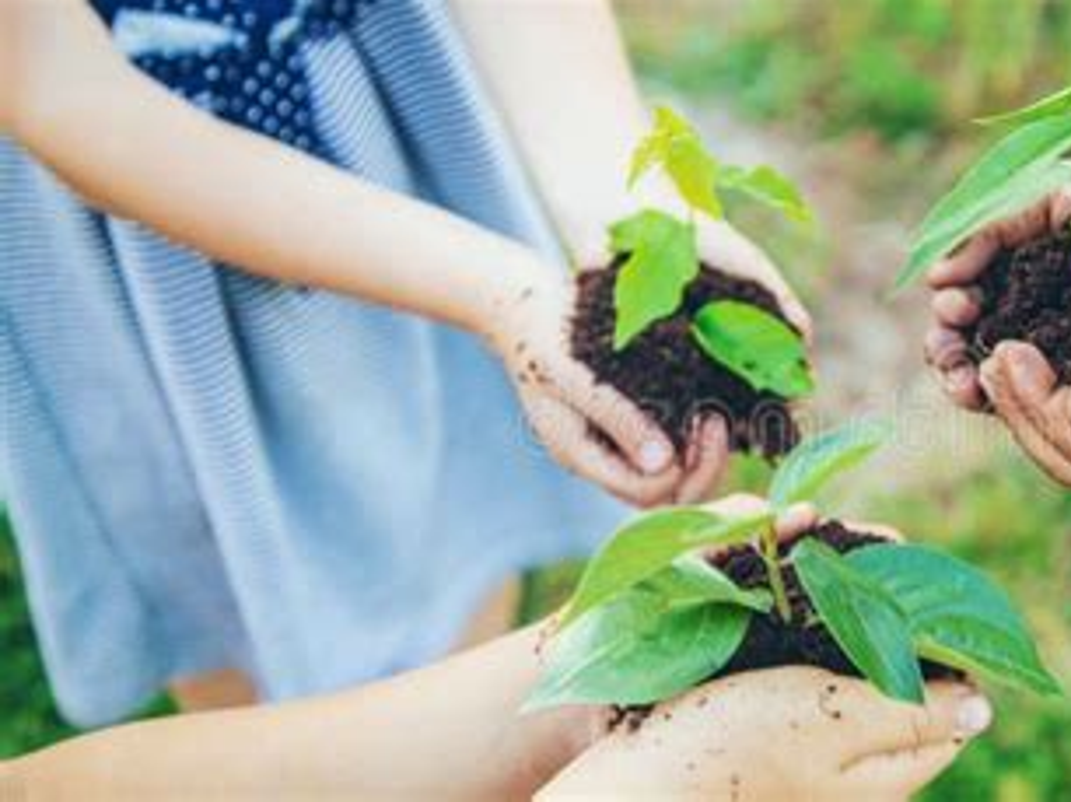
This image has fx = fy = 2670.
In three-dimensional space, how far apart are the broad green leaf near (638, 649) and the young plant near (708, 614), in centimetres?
2.7
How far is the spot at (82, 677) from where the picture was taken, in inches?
43.8
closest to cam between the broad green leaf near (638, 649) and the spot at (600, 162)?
broad green leaf near (638, 649)
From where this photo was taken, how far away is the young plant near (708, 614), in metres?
0.841
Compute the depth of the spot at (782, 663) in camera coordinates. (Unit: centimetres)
86.0
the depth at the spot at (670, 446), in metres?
0.975
